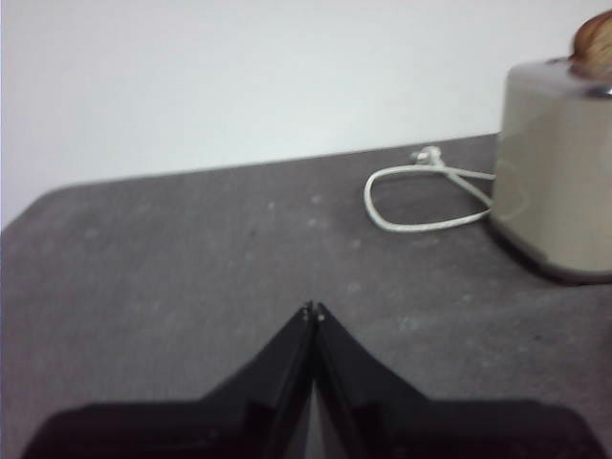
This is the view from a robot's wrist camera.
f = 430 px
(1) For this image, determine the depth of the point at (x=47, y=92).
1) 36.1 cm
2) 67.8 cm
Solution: 2)
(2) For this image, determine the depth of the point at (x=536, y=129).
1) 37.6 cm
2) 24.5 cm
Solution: 1)
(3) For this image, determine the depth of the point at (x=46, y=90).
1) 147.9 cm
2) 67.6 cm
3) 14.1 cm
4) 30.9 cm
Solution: 2)
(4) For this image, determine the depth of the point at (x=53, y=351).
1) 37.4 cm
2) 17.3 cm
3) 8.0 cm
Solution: 1)
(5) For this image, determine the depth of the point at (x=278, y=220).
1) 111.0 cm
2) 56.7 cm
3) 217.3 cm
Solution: 2)
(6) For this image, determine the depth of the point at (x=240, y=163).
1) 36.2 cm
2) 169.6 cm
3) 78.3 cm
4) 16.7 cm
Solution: 3)
